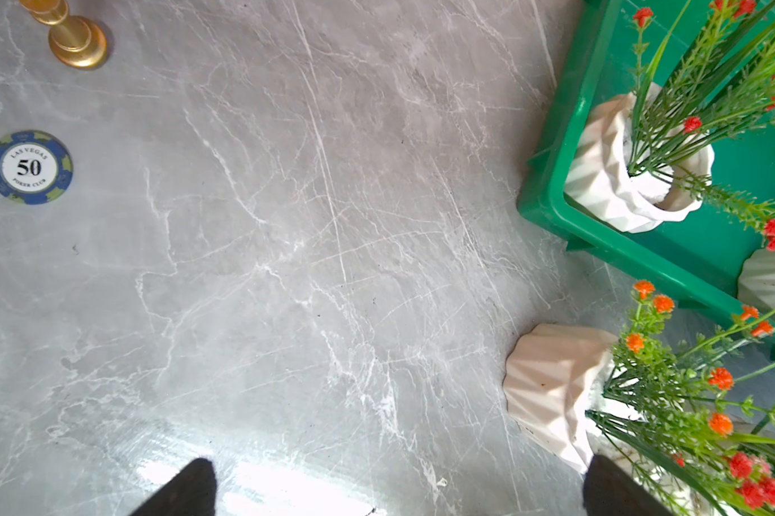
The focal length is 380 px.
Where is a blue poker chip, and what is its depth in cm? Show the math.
Pixel: (31, 166)
Endpoints: (21, 202), (39, 131)
Apparent span = √((39 − 21)² + (202 − 131)²) = 73 px
Actual span ≈ 4.0 cm
Depth = focal length × actual span ÷ apparent span = 380 × 4.0 ÷ 73 = 20.8 cm
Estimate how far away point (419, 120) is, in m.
0.290
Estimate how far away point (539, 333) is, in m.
0.292
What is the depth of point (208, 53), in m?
0.251
